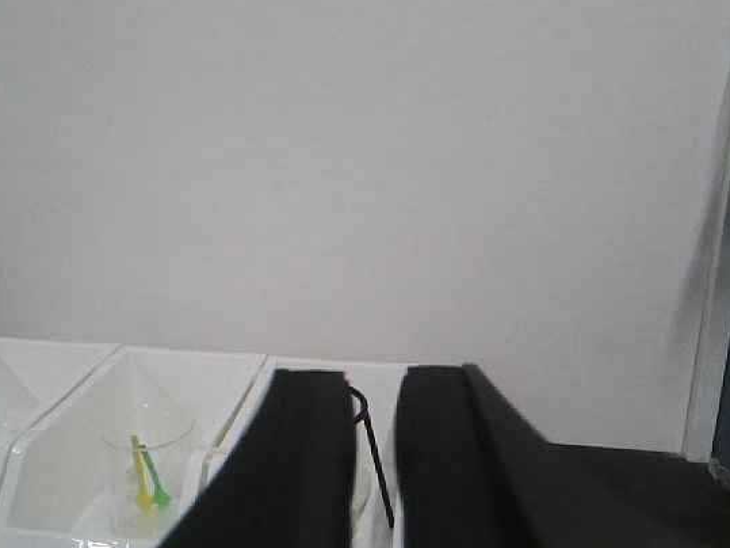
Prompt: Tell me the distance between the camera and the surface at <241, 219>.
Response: roughly 0.723 metres

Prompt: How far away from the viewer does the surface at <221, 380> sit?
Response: roughly 0.707 metres

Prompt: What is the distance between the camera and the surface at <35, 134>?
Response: roughly 0.723 metres

